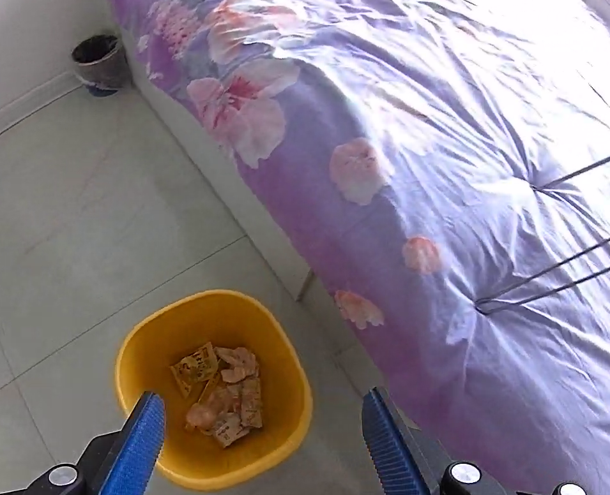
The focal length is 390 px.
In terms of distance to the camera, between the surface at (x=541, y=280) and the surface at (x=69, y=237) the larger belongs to the surface at (x=69, y=237).
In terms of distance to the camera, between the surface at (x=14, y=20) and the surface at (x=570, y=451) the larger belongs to the surface at (x=14, y=20).
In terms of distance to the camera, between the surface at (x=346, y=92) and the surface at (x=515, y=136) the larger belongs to the surface at (x=515, y=136).
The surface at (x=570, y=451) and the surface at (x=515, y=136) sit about 47.1 cm from each other.
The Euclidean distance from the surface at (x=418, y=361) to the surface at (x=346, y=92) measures 33.1 cm.
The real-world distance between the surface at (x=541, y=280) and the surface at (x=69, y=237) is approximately 96.9 cm.
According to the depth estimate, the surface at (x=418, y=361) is 40.8 cm from the camera.
